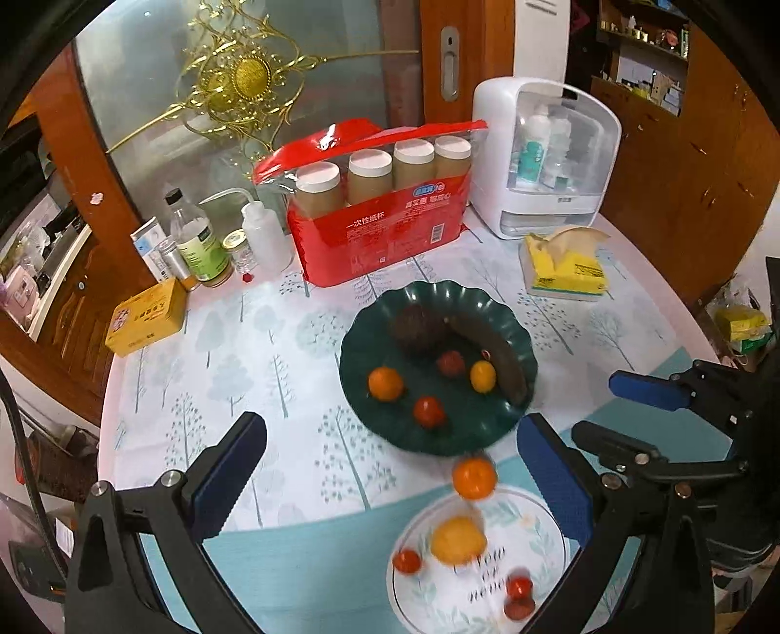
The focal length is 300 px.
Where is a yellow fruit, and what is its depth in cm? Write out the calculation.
Position in the image: (482, 375)
Endpoints: (483, 360), (483, 393)
Size in the image = 393 - 360 = 33 px
Actual size ≈ 3.9 cm
Depth = focal length · actual size / size in the image = 300 · 3.9 / 33 = 35.5 cm
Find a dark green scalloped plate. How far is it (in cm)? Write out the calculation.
Position in the image: (370, 349)
Endpoints: (341, 353), (535, 381)
Size in the image = √((535 - 341)² + (381 - 353)²) = 196 px
Actual size ≈ 24.0 cm
Depth = focal length · actual size / size in the image = 300 · 24.0 / 196 = 36.7 cm
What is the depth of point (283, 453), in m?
0.320
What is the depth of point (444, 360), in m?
0.342
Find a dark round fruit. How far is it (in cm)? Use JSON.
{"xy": [419, 326], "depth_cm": 34.1}
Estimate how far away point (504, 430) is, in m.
0.296
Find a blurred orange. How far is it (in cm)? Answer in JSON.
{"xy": [474, 478], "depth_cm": 26.2}
